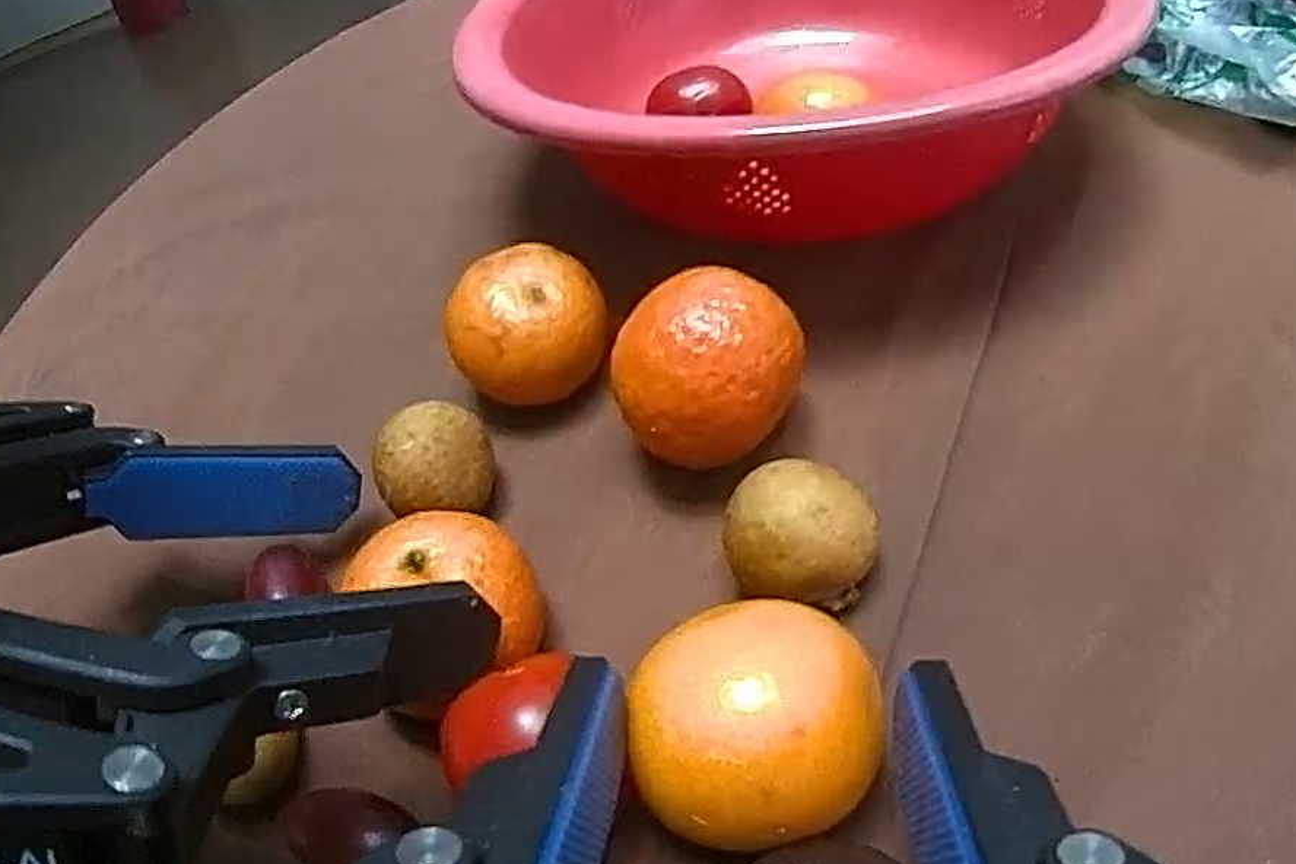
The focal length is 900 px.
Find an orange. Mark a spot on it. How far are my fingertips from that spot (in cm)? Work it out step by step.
Where the fingertips would meet: at (768, 704), depth ≈ 12.9 cm
Orange: at (759, 708), depth ≈ 12.0 cm
Forward = object depth - fingertip depth = 12.0 - 12.9 = -0.9 cm
Right of the fingertips ≈ -0.1 cm
Down from the fingertips ≈ -0.2 cm
Total distance = √(forward² + right² + down²) = √((-0.9)² + (-0.1)² + (-0.2)²) = 0.9 cm
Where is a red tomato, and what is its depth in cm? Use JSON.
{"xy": [501, 714], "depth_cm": 12.8}
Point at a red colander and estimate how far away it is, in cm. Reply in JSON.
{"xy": [971, 3], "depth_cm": 27.1}
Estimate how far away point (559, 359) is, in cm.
19.1
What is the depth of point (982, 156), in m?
0.194
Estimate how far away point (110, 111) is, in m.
1.833
